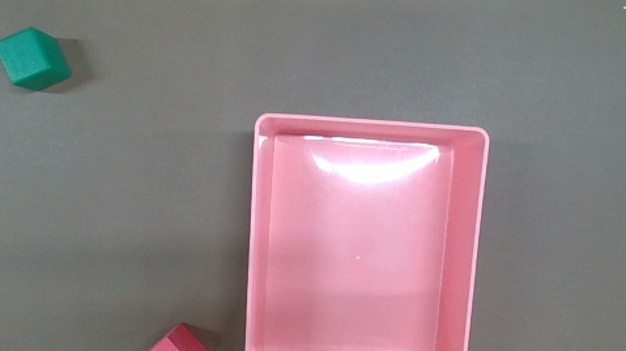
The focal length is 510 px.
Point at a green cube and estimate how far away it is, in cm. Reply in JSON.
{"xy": [33, 58], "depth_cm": 55.4}
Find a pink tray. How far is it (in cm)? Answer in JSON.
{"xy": [366, 206], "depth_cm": 62.1}
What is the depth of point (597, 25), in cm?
59.2
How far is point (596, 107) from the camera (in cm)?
60.4
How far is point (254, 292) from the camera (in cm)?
56.0
